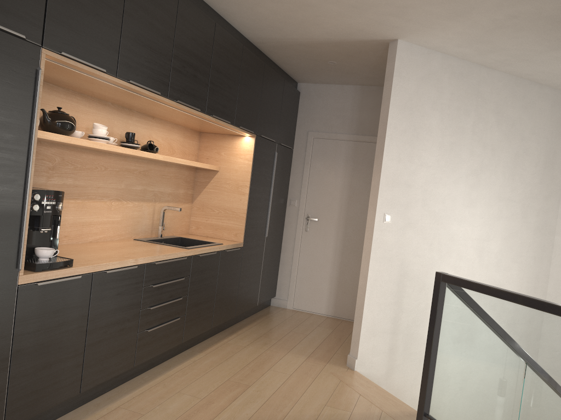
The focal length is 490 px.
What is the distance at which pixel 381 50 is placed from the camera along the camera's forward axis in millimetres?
4206

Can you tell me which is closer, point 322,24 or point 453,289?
point 453,289

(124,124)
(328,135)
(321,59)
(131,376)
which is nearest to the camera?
(131,376)

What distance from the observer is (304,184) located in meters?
5.76

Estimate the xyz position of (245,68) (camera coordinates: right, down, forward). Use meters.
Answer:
(-0.31, -1.24, 4.25)

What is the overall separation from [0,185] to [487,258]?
4.00m

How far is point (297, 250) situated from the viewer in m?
5.79

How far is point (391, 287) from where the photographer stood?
4052 mm

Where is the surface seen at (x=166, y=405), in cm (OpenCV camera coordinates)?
(-70, 119, 296)

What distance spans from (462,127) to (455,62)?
1.82 feet

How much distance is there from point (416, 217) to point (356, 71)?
1772 millimetres

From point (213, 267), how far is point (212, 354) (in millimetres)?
714

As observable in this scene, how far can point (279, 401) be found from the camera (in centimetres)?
321

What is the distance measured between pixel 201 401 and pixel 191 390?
0.53 ft

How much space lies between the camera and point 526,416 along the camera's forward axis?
2415mm

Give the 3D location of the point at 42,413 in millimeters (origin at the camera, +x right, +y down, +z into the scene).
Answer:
(-1247, 1066, 2544)

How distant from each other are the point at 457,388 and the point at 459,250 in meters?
1.78

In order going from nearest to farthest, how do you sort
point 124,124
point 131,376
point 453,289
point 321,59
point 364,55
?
1. point 453,289
2. point 131,376
3. point 124,124
4. point 364,55
5. point 321,59

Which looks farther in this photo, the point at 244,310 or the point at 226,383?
the point at 244,310

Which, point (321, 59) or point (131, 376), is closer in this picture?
point (131, 376)

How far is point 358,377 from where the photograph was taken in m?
3.81

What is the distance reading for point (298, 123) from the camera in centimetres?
580

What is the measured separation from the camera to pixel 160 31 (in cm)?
302
